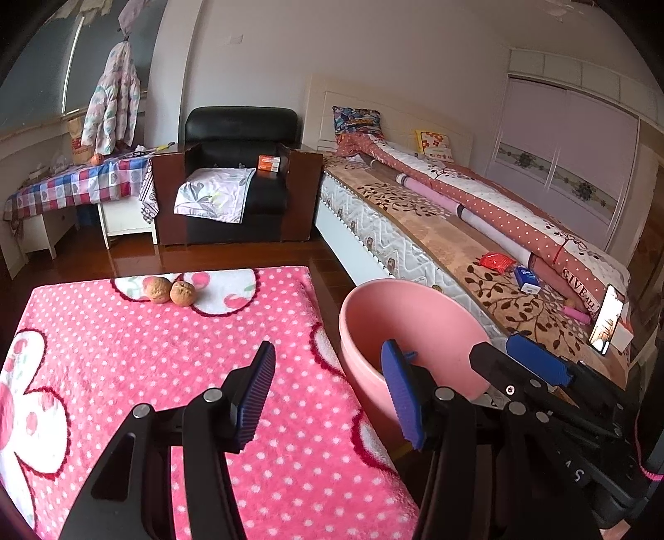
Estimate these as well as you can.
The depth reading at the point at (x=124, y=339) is 23.4 centimetres.
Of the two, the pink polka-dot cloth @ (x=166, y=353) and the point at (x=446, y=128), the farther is the point at (x=446, y=128).
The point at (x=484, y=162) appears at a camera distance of 231.8 centimetres.
